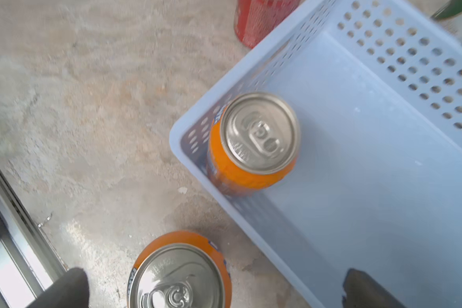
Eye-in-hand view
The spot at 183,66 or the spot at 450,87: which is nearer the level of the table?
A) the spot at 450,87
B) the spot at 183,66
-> B
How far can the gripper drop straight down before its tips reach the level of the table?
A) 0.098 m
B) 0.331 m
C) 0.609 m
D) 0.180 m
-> D
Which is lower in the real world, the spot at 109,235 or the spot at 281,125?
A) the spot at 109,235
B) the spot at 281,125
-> A
